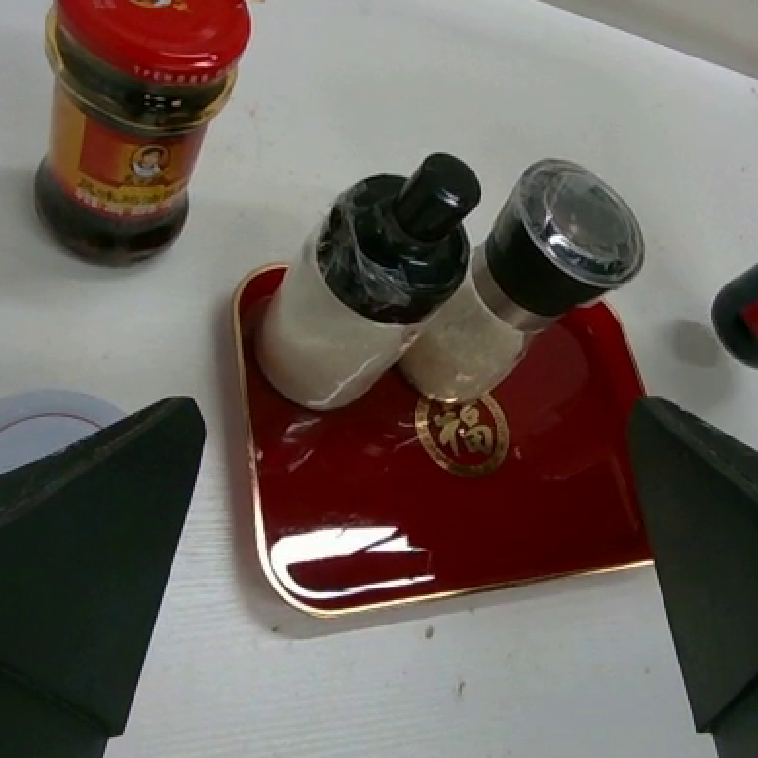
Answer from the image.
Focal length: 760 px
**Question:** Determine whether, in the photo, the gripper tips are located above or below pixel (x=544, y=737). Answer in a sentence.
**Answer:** In the photo, the gripper tips are above pixel (x=544, y=737).

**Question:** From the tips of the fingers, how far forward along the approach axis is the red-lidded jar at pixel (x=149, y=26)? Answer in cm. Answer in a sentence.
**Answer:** I'd say 15.6 cm.

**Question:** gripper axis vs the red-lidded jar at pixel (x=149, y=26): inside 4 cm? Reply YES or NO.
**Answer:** NO

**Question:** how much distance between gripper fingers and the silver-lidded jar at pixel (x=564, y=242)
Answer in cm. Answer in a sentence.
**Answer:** Distance is 16.8 cm.

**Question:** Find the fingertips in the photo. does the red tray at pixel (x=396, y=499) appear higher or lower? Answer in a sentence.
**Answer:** The red tray at pixel (x=396, y=499) is lower in the photo.

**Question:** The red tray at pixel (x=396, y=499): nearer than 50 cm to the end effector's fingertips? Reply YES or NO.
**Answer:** YES

